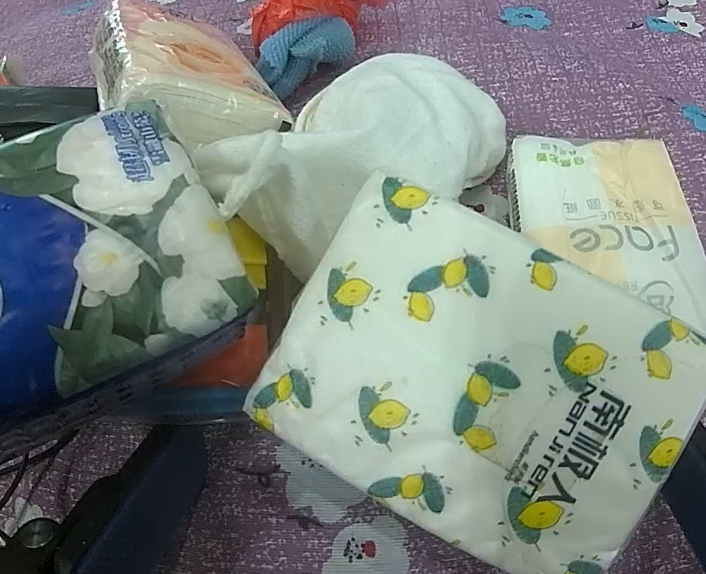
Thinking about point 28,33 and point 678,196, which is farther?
point 28,33

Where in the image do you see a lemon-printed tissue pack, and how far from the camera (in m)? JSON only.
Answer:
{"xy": [489, 373], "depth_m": 0.081}

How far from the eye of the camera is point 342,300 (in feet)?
0.30

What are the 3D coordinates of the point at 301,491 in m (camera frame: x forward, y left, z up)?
(0.108, 0.012, -0.044)

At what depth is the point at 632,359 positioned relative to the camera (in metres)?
0.07

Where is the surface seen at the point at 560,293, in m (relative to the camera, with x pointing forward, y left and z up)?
(0.081, -0.033, -0.001)

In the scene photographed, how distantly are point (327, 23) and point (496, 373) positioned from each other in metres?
0.15

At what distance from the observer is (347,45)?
0.592 ft

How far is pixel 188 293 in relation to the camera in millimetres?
86

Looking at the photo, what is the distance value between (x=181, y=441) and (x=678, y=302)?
10.9cm

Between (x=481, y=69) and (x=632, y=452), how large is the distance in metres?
0.15

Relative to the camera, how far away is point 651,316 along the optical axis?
7.6 centimetres

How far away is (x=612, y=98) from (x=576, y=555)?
157 millimetres

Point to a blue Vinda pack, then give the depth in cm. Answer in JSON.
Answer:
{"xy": [34, 270], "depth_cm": 7.4}

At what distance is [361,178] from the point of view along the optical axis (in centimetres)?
12.0

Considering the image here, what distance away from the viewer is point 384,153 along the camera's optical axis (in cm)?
12.3

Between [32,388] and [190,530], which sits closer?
[32,388]

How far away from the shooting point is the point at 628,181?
4.70 inches

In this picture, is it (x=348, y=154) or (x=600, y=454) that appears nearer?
(x=600, y=454)
